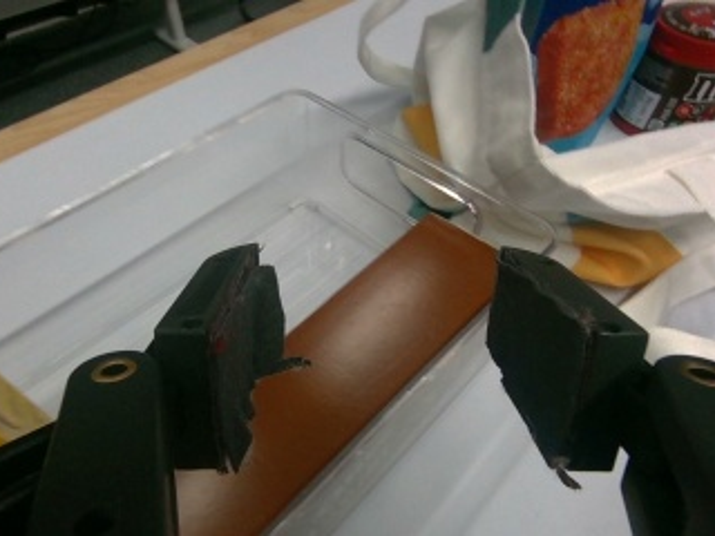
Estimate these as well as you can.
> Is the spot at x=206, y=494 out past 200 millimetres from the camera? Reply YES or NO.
NO
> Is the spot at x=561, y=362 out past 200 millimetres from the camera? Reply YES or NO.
NO
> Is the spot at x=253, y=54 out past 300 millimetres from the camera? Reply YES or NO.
YES
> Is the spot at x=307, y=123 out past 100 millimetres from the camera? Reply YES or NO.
YES
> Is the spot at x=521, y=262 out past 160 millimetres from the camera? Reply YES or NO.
NO
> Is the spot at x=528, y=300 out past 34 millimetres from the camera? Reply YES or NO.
YES
